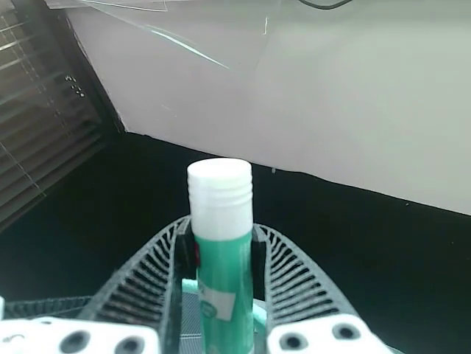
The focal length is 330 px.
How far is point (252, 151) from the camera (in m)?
0.491
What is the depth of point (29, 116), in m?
0.545
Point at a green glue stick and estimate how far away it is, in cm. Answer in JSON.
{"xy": [219, 251], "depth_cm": 11.9}
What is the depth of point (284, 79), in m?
0.369
